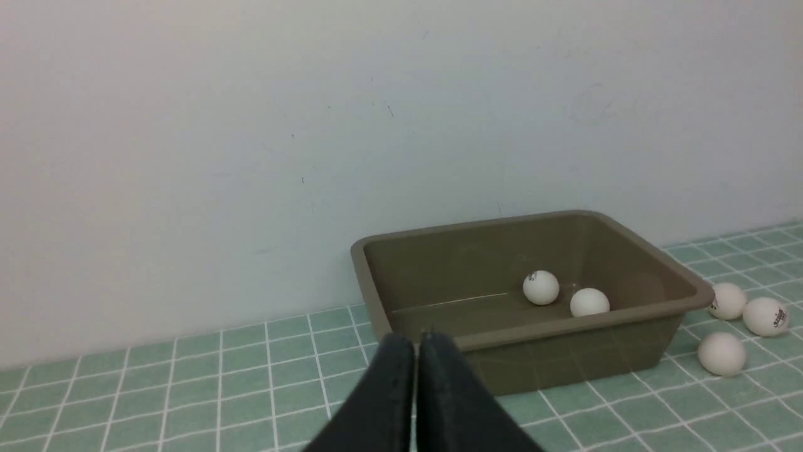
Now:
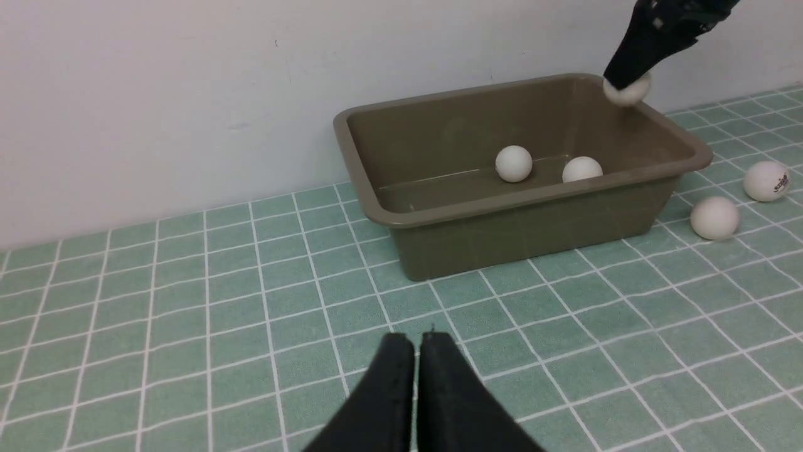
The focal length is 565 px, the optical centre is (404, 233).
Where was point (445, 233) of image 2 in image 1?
hidden
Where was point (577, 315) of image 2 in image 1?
[589, 451]
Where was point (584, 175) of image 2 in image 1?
[591, 310]
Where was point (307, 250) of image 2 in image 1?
[319, 374]
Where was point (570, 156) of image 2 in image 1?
[577, 285]
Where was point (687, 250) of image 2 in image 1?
[696, 385]
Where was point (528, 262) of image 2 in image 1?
[539, 394]
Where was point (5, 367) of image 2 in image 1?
out of view
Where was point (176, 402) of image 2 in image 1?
out of view
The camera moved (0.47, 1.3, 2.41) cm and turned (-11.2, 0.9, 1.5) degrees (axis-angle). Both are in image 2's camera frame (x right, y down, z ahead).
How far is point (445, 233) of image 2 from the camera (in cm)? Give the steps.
Match in image 1: hidden, so can't triangulate
Depth by eye: about 45.5 cm
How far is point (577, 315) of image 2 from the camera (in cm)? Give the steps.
Match in image 1: (589, 451)
Lens distortion: small
With the camera's turn undone = (589, 451) rotated by (11.2, -0.9, -1.5) degrees = (574, 326)
Parallax in y = 326 - 315 = 11 px
Pixels from centre = 326 - 233 = 93 px
Depth = (focal length * move down - pixels from centre * move ahead) / parallax = (565 * 1.3 - 93 * 2.41) / 11 = (734.5 - 224.13) / 11 = 510.37 / 11 = 46.4 cm
